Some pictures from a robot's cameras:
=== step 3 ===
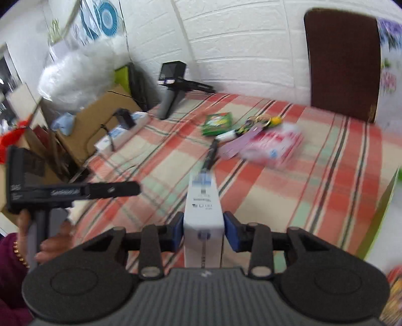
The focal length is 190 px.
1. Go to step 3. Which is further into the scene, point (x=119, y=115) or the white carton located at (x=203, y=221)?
Point (x=119, y=115)
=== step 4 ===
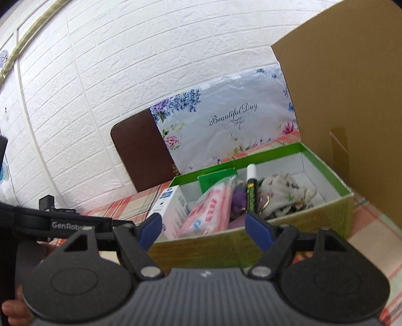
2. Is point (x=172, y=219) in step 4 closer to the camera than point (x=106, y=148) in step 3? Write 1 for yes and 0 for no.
1
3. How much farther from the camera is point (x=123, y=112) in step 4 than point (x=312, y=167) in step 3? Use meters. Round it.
0.29 m
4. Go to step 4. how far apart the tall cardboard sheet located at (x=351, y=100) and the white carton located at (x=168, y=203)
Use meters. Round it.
0.30 m
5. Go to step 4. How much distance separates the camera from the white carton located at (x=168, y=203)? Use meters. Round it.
0.28 m
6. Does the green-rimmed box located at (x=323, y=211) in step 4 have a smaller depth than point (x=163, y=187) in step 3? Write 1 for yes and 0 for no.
1
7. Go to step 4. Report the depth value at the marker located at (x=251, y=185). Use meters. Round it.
0.26 m
